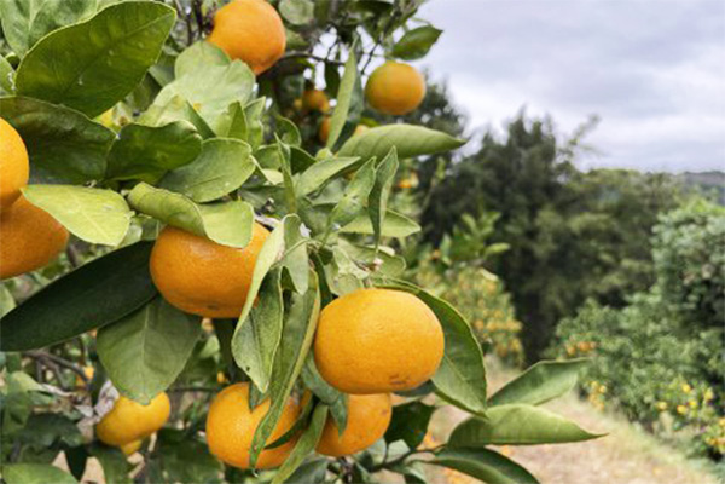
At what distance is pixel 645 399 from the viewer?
5234 mm

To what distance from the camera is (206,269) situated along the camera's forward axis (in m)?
0.43

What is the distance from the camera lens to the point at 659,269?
515cm

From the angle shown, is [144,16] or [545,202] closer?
[144,16]

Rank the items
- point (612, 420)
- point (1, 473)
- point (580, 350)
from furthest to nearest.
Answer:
point (580, 350)
point (612, 420)
point (1, 473)

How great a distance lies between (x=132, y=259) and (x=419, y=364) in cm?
25

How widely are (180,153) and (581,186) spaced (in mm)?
11533

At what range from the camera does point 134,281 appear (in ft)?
1.73

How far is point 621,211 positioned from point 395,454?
35.7ft

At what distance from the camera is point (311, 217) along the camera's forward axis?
1.71 feet

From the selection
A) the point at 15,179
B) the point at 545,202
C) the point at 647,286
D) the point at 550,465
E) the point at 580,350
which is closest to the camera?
the point at 15,179

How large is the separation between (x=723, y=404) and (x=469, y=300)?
12.3 feet

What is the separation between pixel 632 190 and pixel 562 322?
3.05m

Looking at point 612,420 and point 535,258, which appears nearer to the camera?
point 612,420

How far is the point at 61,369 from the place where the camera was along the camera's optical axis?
1132mm

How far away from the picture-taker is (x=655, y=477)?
3906 millimetres

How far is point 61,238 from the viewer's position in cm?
46

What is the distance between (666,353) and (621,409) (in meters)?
0.67

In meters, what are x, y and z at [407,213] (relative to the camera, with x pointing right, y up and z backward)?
(0.26, 0.16, -3.92)

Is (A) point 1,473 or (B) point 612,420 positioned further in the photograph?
(B) point 612,420

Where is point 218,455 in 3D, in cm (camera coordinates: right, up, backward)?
(-12, -17, -55)

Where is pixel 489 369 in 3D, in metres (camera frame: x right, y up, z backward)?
(1.24, -1.24, -6.57)

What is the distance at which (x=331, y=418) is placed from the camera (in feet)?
1.83
